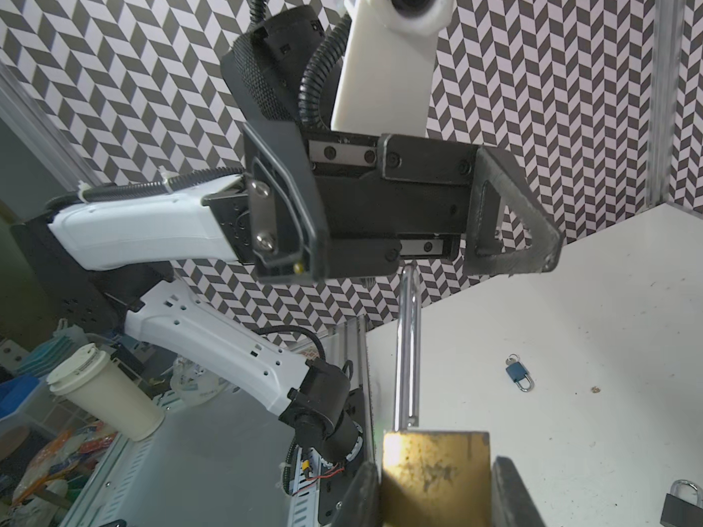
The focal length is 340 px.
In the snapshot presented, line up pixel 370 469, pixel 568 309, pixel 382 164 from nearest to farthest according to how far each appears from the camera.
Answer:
1. pixel 370 469
2. pixel 382 164
3. pixel 568 309

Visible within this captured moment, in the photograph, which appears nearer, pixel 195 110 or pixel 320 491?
pixel 320 491

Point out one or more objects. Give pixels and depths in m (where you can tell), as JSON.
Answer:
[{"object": "blue padlock", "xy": [518, 375], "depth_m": 0.453}, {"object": "long silver shackle", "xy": [406, 341]}, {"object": "grey padlock", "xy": [683, 513], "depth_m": 0.243}]

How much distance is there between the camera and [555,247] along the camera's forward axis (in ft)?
0.39

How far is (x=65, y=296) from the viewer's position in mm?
381

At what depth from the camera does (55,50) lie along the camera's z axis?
0.58 metres

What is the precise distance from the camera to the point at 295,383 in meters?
0.44

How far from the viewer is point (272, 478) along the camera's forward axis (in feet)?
1.74

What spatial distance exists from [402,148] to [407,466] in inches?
5.18

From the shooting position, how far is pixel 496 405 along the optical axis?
0.44 m

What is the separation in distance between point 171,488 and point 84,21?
656mm

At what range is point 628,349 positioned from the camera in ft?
1.33

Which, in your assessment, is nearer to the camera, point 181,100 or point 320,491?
point 320,491

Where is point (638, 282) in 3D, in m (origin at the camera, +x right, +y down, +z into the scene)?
(0.490, 0.026, 0.486)

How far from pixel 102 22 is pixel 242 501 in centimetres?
65.3

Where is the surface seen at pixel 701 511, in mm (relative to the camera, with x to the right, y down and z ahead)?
(330, 221, 237)

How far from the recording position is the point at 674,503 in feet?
0.83

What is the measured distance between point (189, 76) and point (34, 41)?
0.574 ft
